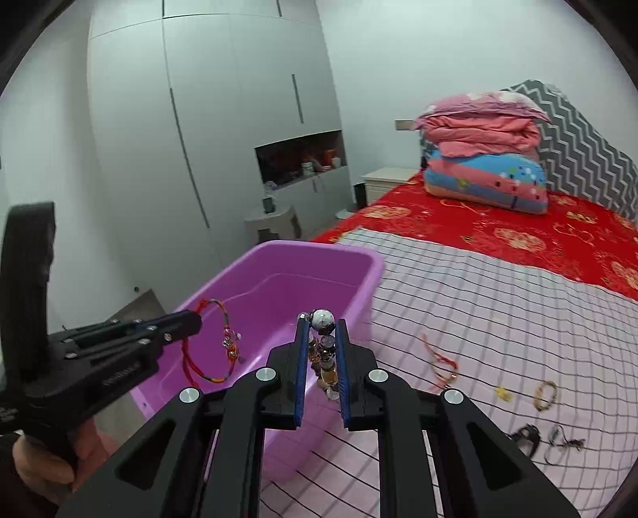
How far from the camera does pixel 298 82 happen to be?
1.58 m

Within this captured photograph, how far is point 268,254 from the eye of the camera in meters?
0.46

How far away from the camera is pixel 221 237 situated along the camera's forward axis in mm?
1572

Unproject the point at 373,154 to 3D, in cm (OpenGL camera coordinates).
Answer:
(49.5, 110.3, -207.7)

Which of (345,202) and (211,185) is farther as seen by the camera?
(345,202)

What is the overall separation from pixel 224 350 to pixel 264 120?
5.550 feet

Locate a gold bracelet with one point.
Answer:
(545, 394)

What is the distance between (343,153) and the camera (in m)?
2.26

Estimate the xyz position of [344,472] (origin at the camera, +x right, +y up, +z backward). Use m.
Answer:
(0.032, -0.275, -0.251)

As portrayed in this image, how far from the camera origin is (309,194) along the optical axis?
6.751 feet

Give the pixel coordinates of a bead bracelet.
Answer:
(324,323)

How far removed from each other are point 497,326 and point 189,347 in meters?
0.58

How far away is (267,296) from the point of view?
0.48 meters

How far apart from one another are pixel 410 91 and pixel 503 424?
2155mm

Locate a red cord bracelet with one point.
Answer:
(207,346)

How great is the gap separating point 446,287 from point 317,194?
1.79 meters

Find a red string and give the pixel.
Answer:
[443, 363]

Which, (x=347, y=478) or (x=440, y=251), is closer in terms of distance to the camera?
(x=347, y=478)

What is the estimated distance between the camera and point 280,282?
48.4cm

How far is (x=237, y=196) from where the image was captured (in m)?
1.57

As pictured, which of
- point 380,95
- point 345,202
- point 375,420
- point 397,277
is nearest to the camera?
point 375,420
